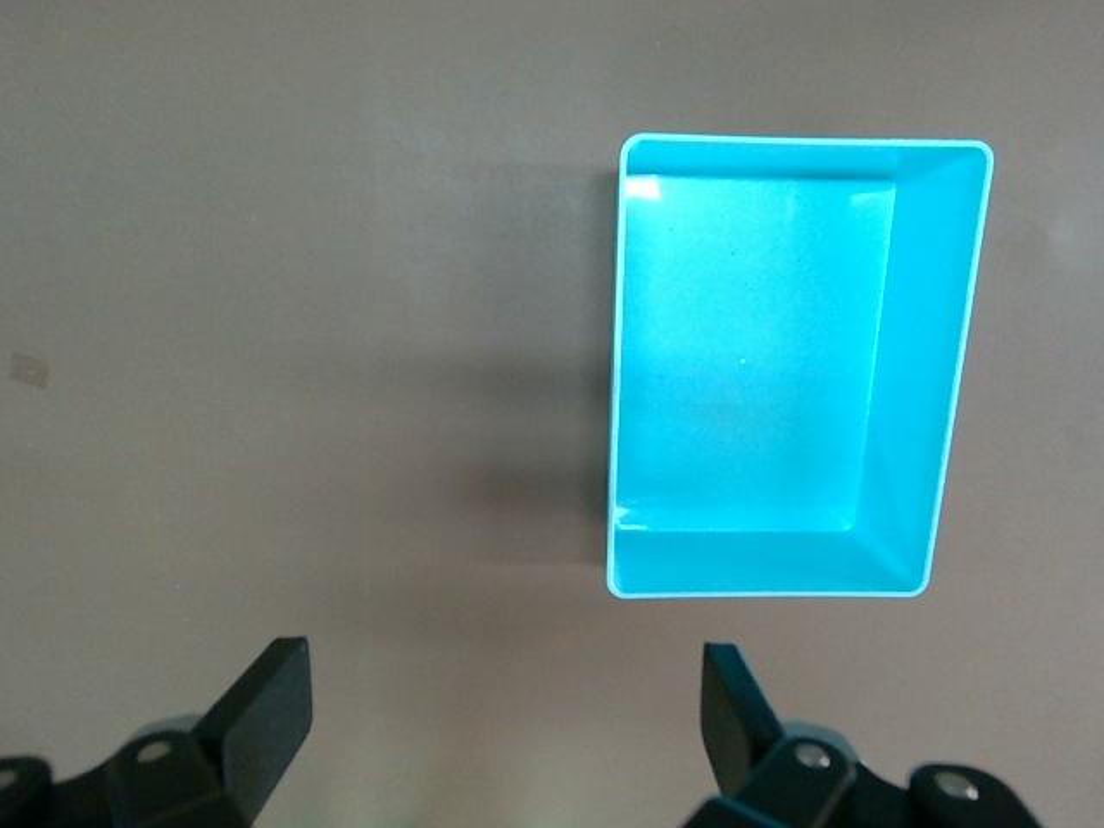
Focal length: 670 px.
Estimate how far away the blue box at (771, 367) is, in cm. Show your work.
Actual span ≈ 24.8 cm
Opposite edges: (614, 363), (959, 372)
Apparent span = √((959 − 614)² + (372 − 363)²) = 345 px
Depth = focal length × actual span ÷ apparent span = 670 × 24.8 ÷ 345 = 48.2 cm
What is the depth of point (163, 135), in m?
0.50
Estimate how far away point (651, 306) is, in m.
0.54
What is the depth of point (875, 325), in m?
0.55
